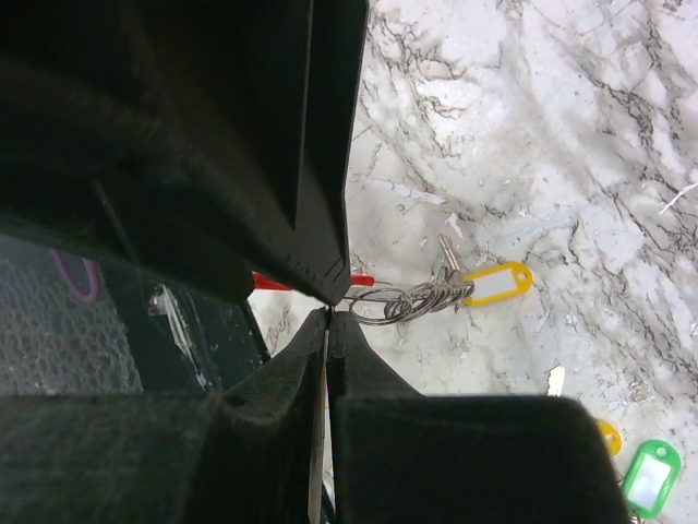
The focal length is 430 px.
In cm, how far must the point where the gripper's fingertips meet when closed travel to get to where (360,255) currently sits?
17.5

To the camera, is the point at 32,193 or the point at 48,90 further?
the point at 32,193

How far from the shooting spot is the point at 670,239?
258mm

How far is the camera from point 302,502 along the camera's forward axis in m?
0.071

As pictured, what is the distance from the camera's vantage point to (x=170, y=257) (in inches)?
4.44

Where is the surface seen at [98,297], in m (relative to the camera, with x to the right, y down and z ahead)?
(-0.239, 0.032, 0.404)

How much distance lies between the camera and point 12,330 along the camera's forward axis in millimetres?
445

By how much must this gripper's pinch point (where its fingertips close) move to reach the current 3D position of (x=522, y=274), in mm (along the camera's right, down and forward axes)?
(119, -11, 131)

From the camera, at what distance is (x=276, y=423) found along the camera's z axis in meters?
0.042

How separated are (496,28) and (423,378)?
0.812 ft

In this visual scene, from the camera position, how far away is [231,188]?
0.064 m

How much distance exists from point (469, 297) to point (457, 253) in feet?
0.103

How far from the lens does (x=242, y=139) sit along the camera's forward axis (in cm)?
7.7

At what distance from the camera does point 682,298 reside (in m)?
0.255

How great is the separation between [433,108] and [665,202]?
159 millimetres

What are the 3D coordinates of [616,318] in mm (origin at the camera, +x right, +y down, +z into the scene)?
(167, 34, 267)

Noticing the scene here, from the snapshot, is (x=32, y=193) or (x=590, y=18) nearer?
(x=32, y=193)

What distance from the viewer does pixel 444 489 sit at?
30mm

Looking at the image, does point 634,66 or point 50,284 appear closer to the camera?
point 634,66

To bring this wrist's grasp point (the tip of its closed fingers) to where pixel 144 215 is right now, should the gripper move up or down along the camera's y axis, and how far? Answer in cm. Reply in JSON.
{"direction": "up", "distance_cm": 3.0}

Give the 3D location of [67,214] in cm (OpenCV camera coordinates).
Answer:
(-6.0, -1.0, 9.0)

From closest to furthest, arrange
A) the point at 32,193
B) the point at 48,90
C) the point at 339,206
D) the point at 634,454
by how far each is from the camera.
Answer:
the point at 48,90
the point at 32,193
the point at 339,206
the point at 634,454

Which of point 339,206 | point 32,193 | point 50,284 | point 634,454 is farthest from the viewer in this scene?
point 50,284

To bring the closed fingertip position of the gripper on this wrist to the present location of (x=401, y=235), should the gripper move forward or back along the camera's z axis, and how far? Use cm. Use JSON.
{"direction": "forward", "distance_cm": 16.3}

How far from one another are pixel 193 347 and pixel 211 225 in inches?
12.89

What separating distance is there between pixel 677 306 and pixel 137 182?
0.303 metres
